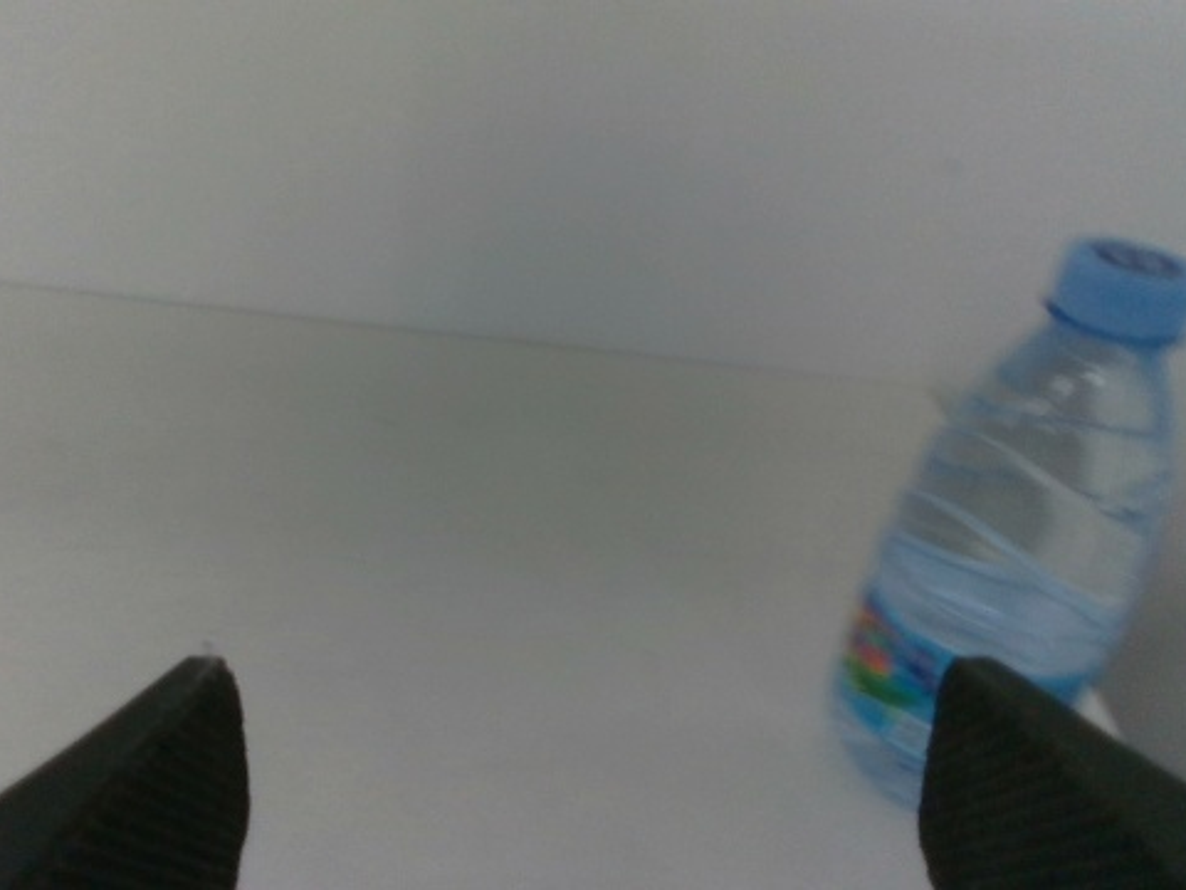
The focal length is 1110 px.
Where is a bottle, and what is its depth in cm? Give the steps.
Location: (1016, 545)
Endpoints: (901, 802), (1158, 251)
Size in the image = √((1158 - 901)² + (802 - 251)²) = 608 px
Real size ≈ 16.2 cm
Distance from the camera = focal length × real size / size in the image = 1110 × 16.2 / 608 = 29.6 cm
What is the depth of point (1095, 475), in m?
0.276
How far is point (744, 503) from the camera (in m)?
0.480
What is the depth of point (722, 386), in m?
0.576
